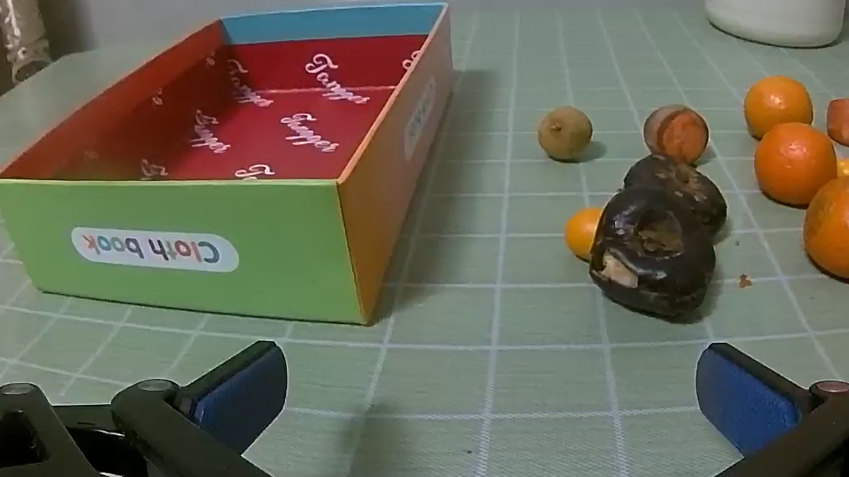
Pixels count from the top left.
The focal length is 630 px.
If an object at the centre and the box at pixel column 244, row 209 were listed from right to left, would the box at pixel column 244, row 209 be listed after or before the centre object?

after

The small tan fruit at pixel column 566, row 130 would vanish from the frame earliest under a pan in which direction, right or left?

left

